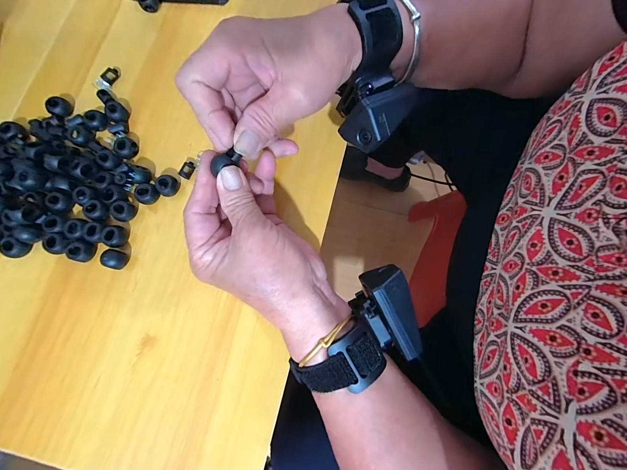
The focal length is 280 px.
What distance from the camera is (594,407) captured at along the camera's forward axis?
0.375 feet

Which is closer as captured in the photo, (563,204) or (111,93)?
(563,204)

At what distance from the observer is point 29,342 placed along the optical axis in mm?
213

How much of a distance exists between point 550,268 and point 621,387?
6.0cm

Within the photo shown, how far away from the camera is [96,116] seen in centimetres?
23.8

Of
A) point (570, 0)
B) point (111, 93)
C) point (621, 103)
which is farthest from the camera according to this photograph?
point (111, 93)

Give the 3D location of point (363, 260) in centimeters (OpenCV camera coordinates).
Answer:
(12.6, 6.6, 71.9)

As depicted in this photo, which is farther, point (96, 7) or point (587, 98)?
point (96, 7)

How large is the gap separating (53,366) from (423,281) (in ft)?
1.587

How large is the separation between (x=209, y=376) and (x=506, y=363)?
7.61 inches

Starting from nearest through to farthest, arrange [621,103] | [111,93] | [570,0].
[621,103] < [570,0] < [111,93]

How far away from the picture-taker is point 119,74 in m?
0.256

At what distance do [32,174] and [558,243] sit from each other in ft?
1.180

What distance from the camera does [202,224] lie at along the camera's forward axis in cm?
18.0

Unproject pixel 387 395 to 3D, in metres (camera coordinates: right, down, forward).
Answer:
(0.048, 0.105, 0.184)

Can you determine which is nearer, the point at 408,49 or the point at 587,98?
the point at 587,98

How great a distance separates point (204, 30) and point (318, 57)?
177 millimetres

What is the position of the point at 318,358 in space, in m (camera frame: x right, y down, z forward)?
(0.003, 0.077, 0.176)

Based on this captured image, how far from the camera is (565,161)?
0.546ft

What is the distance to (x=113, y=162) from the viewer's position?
0.231 m

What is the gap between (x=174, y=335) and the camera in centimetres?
21.5

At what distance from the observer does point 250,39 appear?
0.480 ft

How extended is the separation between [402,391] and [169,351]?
17.2cm
